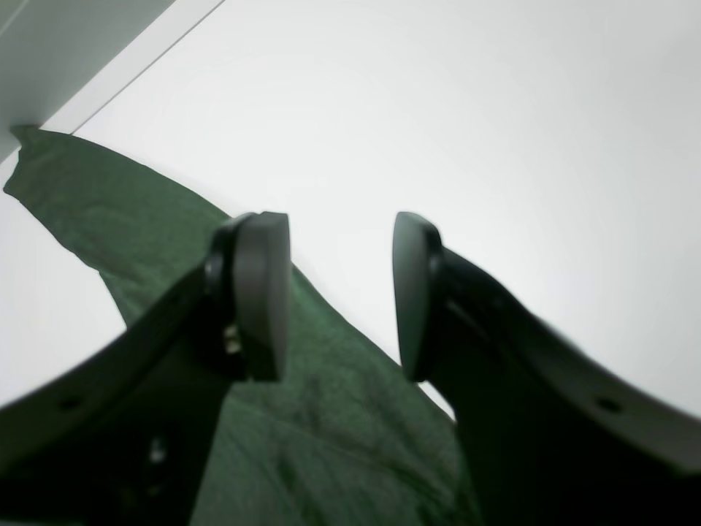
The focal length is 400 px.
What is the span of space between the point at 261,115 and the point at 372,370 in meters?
0.27

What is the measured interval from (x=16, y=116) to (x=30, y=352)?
360mm

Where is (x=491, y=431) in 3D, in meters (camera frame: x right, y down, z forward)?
(0.027, 0.032, 0.075)

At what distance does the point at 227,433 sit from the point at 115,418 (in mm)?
291

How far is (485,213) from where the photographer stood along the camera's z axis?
0.884 ft

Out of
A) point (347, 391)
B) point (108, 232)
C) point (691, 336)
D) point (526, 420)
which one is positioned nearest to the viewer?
point (526, 420)

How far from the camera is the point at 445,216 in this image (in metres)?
0.28

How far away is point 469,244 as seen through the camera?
0.27m

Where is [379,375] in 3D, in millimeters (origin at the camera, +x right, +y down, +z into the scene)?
(20, 77, 274)

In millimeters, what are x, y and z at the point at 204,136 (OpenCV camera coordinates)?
(-152, -133, 422)

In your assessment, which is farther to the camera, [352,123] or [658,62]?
[352,123]

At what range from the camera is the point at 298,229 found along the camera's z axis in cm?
33.7

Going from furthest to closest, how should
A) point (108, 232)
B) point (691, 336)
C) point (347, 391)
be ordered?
point (108, 232) → point (347, 391) → point (691, 336)

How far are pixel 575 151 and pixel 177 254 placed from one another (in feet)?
1.13

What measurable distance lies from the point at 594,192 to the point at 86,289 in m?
0.49

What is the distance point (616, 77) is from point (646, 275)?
12.9 centimetres

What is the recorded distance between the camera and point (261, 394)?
1.020 feet

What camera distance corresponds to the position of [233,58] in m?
0.43

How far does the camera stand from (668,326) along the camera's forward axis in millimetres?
207

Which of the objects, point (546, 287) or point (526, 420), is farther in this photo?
point (546, 287)

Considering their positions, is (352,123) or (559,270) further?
(352,123)

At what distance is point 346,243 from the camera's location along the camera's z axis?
1.027 feet

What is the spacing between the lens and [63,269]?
18.89 inches
